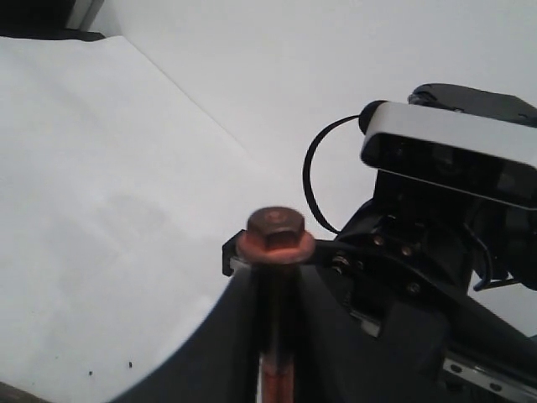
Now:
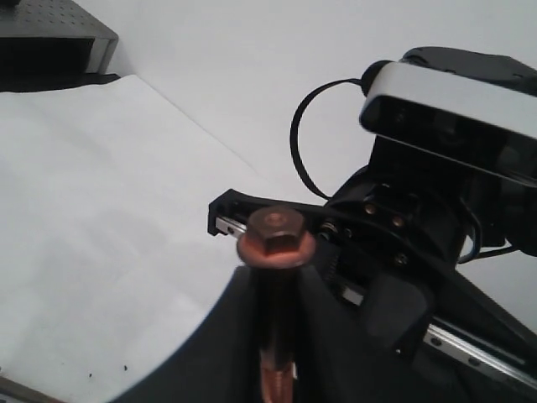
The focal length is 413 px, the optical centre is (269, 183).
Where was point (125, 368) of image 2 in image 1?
[130, 365]
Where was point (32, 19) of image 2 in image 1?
out of view
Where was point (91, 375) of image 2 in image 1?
[91, 373]
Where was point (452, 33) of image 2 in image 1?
[475, 25]
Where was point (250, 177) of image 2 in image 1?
[244, 160]
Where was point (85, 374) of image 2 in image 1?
[84, 371]
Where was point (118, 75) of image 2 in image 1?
[103, 35]
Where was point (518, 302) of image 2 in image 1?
[507, 306]
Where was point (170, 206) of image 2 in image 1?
[167, 183]
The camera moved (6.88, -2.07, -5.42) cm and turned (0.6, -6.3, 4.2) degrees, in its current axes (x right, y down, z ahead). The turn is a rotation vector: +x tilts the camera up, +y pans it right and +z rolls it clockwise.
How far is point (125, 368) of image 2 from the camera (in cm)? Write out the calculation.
In image 1: (130, 365)
Lens distortion: small
With the camera's turn undone = (130, 365) rotated by (-0.6, 6.3, -4.2) degrees = (192, 373)
Parallax in x = 192 - 125 = 67 px
Pixels from centre = 192 - 269 = -77 px
Depth = (focal length · move right - pixels from centre · move ahead) / parallax = (413 · 6.88 - (-77) · (-5.42)) / 67 = (2841.44 - 417.34) / 67 = 2424.1 / 67 = 36.2 cm
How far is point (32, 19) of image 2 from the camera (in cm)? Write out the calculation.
In image 1: out of view, so can't triangulate
Depth by eye ≈ 65.3 cm
